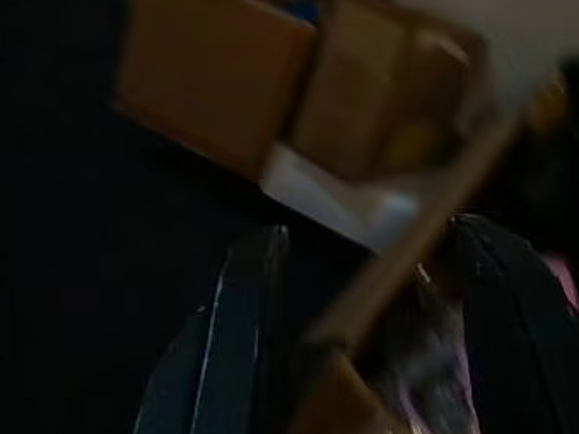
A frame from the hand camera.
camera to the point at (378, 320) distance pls 57.8 centimetres
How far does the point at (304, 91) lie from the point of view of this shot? 88.1 centimetres
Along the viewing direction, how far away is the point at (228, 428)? 7.0 centimetres
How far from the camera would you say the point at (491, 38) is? 89.5 centimetres
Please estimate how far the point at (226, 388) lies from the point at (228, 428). 0.5 centimetres
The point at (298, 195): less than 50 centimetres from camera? No
